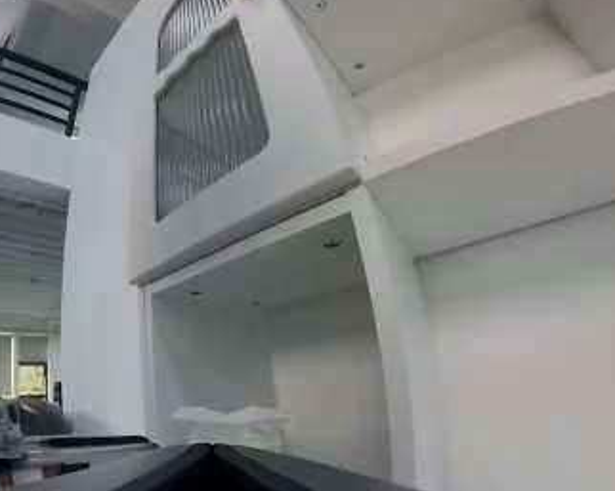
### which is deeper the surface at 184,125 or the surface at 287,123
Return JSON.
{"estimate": "surface at 184,125"}

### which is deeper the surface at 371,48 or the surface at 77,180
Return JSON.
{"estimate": "surface at 77,180"}

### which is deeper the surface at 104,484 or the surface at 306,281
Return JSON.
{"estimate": "surface at 306,281"}

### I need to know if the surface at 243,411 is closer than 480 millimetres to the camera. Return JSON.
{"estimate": true}

